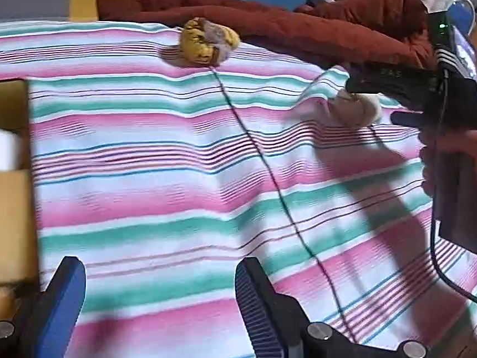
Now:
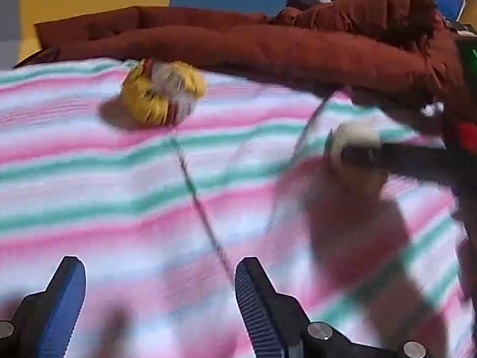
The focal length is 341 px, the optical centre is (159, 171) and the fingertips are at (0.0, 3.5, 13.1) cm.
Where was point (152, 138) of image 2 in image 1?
[199, 72]
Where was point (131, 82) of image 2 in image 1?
[188, 30]
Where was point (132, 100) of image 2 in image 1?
[187, 43]
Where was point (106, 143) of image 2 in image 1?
[165, 71]
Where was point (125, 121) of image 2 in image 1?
[178, 61]
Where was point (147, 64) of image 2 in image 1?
[200, 20]
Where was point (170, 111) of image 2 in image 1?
[214, 54]
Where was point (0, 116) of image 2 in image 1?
[82, 48]
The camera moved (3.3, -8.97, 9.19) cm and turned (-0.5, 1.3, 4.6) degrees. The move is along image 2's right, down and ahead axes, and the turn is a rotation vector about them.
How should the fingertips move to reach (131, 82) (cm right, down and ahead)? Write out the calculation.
Same point in image 1: (188, 30)
Lens distortion: too large to triangulate
Depth ≈ 25.4 cm
Right of the camera ≈ -2.1 cm
Down from the camera ≈ -6.8 cm
Offset = (right, down, depth) - fingertips = (-2.1, -6.8, 25.4) - (0.0, 3.5, 13.1) = (-2.1, -10.3, 12.3) cm
Would the fingertips close on that exact spot? no
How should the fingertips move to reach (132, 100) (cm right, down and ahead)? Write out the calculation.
Same point in image 1: (187, 43)
Lens distortion: too large to triangulate
Depth ≈ 26.3 cm
Right of the camera = (x - centre x) * depth / focal length = (132 - 159) * 26.3 / 341 = -2.1 cm
Down from the camera = (y - centre y) * depth / focal length = (100 - 171) * 26.3 / 341 = -5.5 cm
Offset = (right, down, depth) - fingertips = (-2.1, -5.5, 26.3) - (0.0, 3.5, 13.1) = (-2.1, -9.0, 13.2) cm
Would the fingertips close on that exact spot? no
